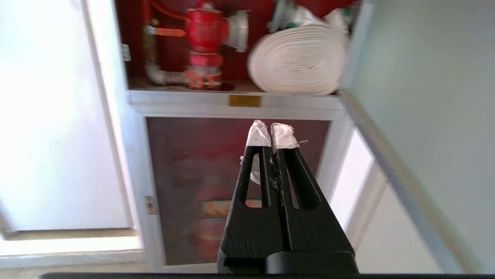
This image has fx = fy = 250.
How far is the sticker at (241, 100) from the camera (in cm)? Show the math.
True size ~ 8.6 cm
Opposite edges: (229, 100), (260, 101)
Size in pixels = sqrt((260 - 229)**2 + (101 - 100)**2) = 31 px
Depth = focal length * true size / size in pixels = 250 * 8.6 / 31 = 69.4 cm
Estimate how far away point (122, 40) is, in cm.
59.8
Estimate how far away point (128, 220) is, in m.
1.193
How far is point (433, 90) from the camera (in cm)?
35.8
